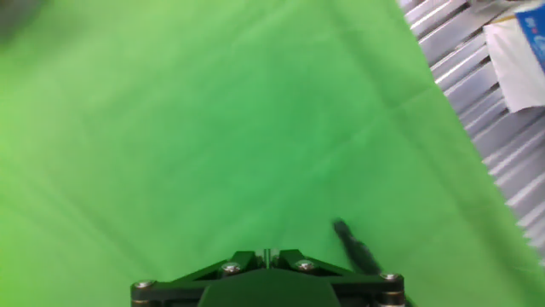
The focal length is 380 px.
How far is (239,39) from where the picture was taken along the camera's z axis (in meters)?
0.477

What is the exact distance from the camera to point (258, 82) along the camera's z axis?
481 millimetres

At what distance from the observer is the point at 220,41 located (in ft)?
1.551

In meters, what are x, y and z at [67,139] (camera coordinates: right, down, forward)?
(-0.238, -0.012, 0.444)

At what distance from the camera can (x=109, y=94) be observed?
1.482 feet

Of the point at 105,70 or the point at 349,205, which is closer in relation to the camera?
the point at 105,70

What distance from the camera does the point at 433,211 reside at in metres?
0.515

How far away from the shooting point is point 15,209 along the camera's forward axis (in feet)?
1.422

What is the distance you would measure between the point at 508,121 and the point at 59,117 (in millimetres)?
580

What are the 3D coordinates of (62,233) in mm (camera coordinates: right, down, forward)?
(-242, 95, 441)

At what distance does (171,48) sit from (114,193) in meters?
0.184

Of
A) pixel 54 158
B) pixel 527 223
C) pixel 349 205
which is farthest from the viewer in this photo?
pixel 527 223

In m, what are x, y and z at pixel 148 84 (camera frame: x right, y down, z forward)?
(-0.151, -0.077, 0.459)

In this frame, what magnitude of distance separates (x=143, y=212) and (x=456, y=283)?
0.415 m

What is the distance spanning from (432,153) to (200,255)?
1.071 ft

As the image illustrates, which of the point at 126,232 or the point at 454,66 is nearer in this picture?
the point at 126,232

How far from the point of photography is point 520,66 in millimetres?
522

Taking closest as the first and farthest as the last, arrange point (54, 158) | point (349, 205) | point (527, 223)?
point (54, 158), point (349, 205), point (527, 223)

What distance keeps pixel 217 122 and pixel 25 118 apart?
0.214 meters

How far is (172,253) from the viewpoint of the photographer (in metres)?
0.461

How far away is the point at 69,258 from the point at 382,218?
38.2 cm

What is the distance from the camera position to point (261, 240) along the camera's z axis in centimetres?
47.8

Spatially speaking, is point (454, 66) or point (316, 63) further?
point (454, 66)
